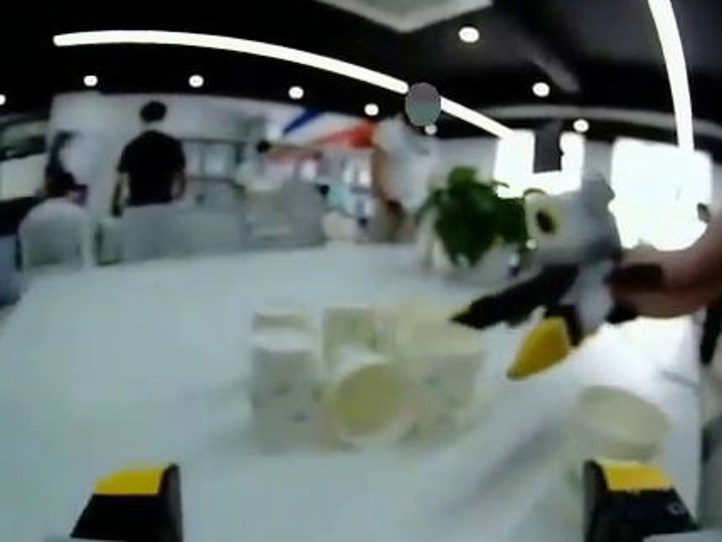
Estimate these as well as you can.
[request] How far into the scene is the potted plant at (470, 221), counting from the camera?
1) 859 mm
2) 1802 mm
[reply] 1
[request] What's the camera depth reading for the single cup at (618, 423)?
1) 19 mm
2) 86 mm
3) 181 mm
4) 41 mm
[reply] 3
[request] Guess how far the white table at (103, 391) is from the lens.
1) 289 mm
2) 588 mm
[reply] 1
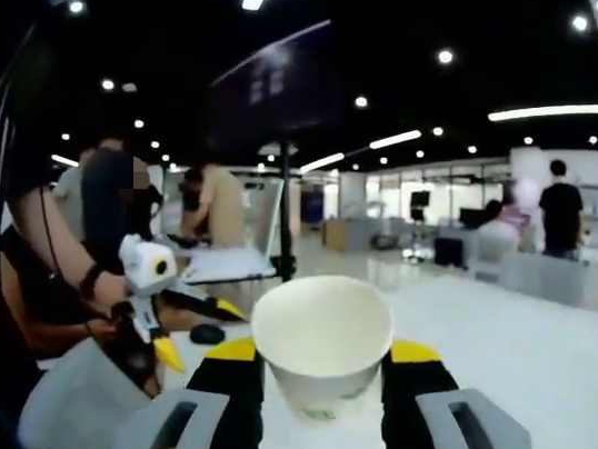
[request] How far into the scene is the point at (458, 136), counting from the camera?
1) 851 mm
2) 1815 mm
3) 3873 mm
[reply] 3
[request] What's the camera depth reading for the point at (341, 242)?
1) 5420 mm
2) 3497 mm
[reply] 1
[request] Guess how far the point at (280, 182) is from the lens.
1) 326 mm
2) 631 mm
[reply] 2
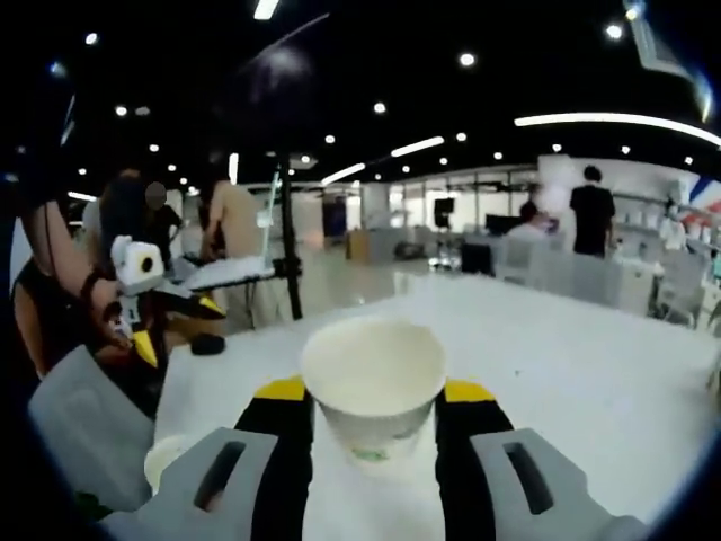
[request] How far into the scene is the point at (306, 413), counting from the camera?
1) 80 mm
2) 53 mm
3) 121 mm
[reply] 1
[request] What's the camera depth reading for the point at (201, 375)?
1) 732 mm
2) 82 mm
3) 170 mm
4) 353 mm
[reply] 4
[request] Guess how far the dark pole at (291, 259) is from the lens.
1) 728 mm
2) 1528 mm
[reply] 1
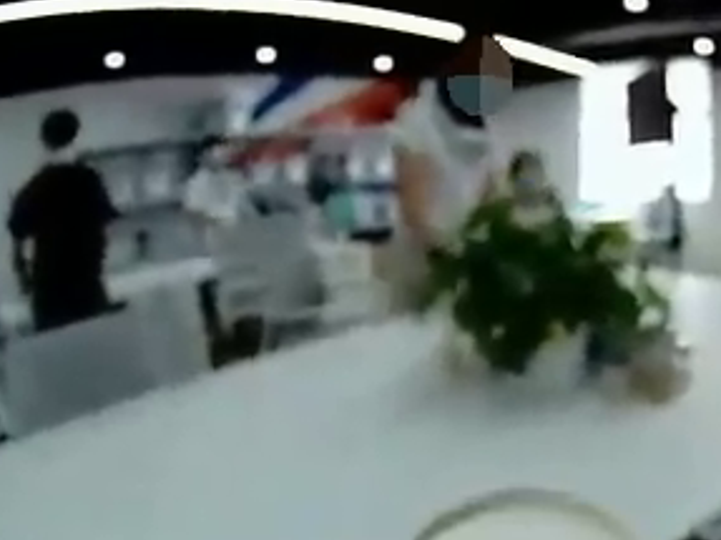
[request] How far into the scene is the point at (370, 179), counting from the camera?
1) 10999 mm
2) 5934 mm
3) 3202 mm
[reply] 2
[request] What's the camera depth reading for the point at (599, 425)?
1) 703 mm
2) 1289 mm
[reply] 1
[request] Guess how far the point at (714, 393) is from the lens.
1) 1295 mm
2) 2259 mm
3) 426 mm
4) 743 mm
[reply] 4
